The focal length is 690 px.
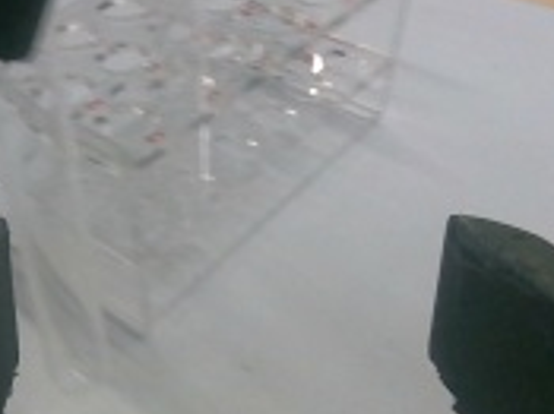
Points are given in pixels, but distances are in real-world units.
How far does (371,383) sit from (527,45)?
224mm

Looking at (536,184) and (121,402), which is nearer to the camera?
(121,402)

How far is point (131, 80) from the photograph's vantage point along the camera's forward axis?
211 millimetres

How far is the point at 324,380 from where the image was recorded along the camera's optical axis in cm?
21.5

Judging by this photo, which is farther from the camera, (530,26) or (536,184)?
(530,26)

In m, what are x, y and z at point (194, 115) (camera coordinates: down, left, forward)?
(-0.026, 0.024, 0.197)

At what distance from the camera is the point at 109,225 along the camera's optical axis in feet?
0.648

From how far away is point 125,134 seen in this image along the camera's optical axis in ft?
0.620

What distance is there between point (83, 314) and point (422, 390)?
0.113 m

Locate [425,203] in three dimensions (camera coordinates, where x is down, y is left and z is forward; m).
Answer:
(-0.001, -0.056, 0.279)

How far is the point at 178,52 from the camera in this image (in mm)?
224

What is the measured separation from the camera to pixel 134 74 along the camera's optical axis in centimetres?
21.3

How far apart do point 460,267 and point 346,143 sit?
0.689ft

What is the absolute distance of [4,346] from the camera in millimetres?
91

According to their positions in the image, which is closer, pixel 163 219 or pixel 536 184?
pixel 163 219

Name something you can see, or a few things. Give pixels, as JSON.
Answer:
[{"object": "clear rack", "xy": [204, 96]}]

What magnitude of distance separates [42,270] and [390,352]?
12.4 centimetres

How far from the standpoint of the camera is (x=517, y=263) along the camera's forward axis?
0.088 metres
